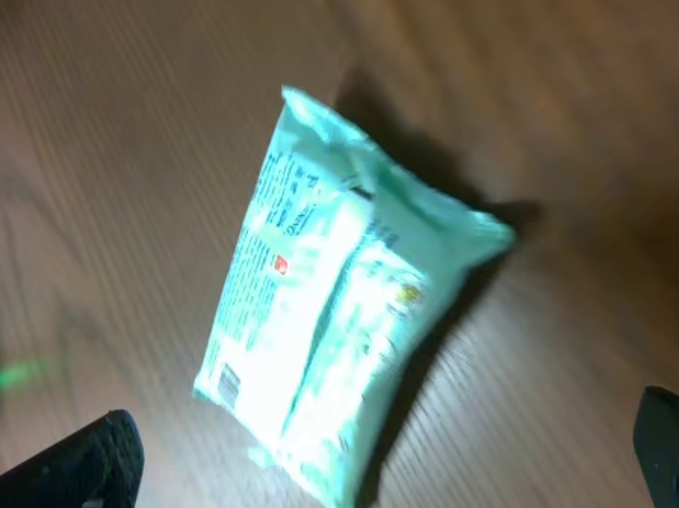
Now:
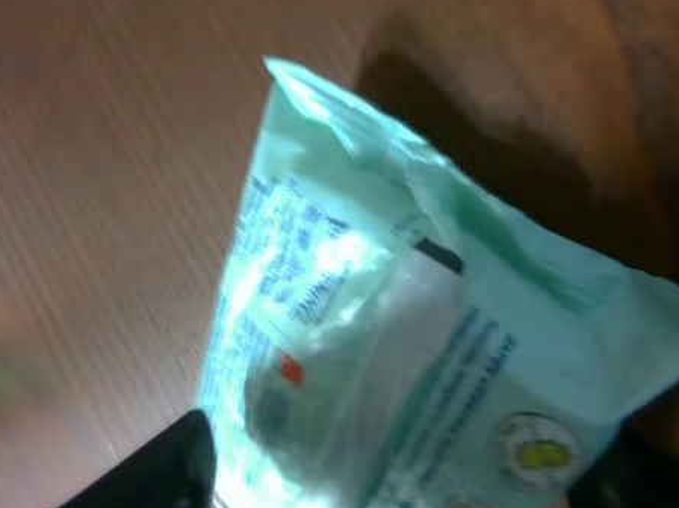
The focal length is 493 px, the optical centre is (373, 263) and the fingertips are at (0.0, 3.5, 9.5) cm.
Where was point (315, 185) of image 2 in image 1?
[302, 156]
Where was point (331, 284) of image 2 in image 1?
[307, 212]
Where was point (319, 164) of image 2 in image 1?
[306, 147]
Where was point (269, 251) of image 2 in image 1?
[274, 196]
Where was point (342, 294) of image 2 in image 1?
[312, 217]
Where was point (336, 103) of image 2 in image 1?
[318, 115]
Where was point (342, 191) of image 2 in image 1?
[316, 160]
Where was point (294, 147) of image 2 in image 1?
[293, 137]
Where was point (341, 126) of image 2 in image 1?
[319, 128]
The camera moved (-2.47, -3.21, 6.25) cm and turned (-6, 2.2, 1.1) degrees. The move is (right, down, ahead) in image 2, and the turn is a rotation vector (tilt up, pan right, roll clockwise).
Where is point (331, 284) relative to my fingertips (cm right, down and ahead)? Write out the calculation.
In image 1: (307, 212)
Lens distortion: small
Corrected for the turn = (307, 212) rotated by (6, -2.2, -1.1) degrees = (285, 160)
Shift in y = 160 − 284 = -124 px
Pixels from centre = 160 − 263 = -103 px
Depth = (focal length × move down − pixels from centre × move ahead) / shift = (493 × (-3.21) − (-103) × 6.25) / (-124) = (-1582.53 − (-643.75)) / (-124) = -938.78 / (-124) = 7.6 cm
Right of the camera = (x − centre x) × depth / focal length = (331 − 373) × 7.6 / 493 = -0.6 cm
Down from the camera = (y − centre y) × depth / focal length = (284 − 263) × 7.6 / 493 = 0.3 cm
From the fingertips = (right, down, depth) − fingertips = (-0.6, 0.3, 7.6) − (0.0, 3.5, 9.5) = (-0.6, -3.2, -1.9) cm
Between the fingers? no
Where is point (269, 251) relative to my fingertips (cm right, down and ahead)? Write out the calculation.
In image 1: (274, 196)
Lens distortion: small
Corrected for the turn = (274, 196) rotated by (6, -2.2, -1.1) degrees = (250, 144)
Shift in y = 144 − 251 = -107 px
Pixels from centre = 144 − 263 = -119 px
Depth = (focal length × move down − pixels from centre × move ahead) / shift = (493 × (-3.21) − (-119) × 6.25) / (-107) = (-1582.53 − (-743.75)) / (-107) = -838.78 / (-107) = 7.8 cm
Right of the camera = (x − centre x) × depth / focal length = (269 − 373) × 7.8 / 493 = -1.6 cm
Down from the camera = (y − centre y) × depth / focal length = (251 − 263) × 7.8 / 493 = -0.2 cm
From the fingertips = (right, down, depth) − fingertips = (-1.6, -0.2, 7.8) − (0.0, 3.5, 9.5) = (-1.6, -3.7, -1.7) cm
Between the fingers? no
